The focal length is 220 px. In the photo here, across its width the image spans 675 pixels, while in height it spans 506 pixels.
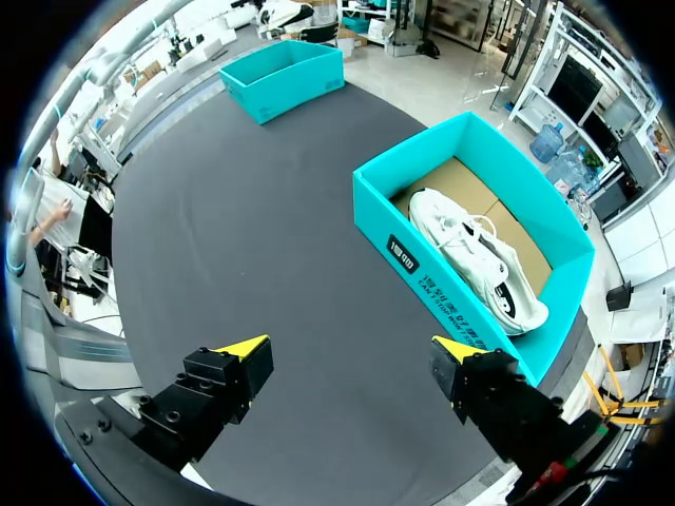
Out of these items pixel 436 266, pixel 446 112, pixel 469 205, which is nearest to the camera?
pixel 436 266

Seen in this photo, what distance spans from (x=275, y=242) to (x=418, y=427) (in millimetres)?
414

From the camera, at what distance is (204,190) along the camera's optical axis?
17.23 inches

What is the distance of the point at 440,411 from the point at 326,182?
477 mm

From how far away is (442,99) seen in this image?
1.703 meters

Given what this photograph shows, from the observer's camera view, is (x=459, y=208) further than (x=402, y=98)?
No

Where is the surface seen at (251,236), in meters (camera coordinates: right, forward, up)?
(-0.193, 0.393, 0.044)

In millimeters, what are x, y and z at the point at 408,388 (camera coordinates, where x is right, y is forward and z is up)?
(91, 306, -207)

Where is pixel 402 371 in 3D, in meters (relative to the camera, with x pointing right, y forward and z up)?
(0.080, 0.315, -0.178)

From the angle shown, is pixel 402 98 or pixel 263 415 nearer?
pixel 263 415

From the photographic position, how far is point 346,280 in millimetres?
363

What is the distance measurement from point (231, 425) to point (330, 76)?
890 mm

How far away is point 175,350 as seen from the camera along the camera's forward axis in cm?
32.3

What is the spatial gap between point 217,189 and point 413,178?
438 mm

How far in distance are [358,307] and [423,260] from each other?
141 millimetres

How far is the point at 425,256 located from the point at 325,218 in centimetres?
21.5

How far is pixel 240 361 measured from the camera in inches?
2.99

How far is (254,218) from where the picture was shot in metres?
0.405

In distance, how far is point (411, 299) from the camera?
35.0 centimetres

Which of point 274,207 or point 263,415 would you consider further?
point 274,207

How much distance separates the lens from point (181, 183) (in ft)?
1.486

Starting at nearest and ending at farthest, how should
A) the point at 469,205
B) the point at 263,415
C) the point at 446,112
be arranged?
the point at 263,415 < the point at 469,205 < the point at 446,112

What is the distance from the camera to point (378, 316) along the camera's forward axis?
344 mm
